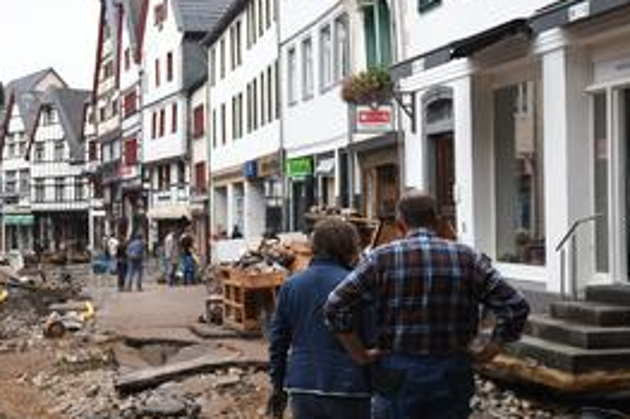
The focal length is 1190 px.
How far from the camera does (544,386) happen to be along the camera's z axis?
1141cm

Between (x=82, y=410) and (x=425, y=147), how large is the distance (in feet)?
26.9

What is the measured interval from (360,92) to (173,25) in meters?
33.0

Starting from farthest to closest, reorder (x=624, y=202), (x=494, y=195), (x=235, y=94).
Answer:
(x=235, y=94) > (x=494, y=195) > (x=624, y=202)

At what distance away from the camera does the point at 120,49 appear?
218ft

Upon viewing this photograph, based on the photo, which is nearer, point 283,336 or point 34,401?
point 283,336

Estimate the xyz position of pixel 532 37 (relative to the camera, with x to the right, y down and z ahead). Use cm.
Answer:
(265, -211, 1486)

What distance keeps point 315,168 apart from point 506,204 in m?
11.8

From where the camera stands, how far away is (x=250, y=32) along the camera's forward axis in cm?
3747

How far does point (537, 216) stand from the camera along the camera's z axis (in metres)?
15.8

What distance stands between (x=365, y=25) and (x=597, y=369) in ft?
43.3

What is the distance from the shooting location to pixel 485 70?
16654 millimetres

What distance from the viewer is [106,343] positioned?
18.7 metres

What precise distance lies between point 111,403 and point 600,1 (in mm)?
6919

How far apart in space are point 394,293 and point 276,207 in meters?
28.5

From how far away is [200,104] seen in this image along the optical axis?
4950cm

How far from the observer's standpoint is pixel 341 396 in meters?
5.79

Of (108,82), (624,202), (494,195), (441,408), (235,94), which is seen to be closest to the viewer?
(441,408)

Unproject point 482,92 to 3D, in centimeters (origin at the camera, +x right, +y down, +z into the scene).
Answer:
(238, -168, 1729)

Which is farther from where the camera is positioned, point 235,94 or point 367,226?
point 235,94

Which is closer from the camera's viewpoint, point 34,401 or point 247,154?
point 34,401

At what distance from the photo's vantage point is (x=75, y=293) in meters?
33.4

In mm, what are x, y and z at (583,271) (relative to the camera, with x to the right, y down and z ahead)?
(3118, 728, 14255)
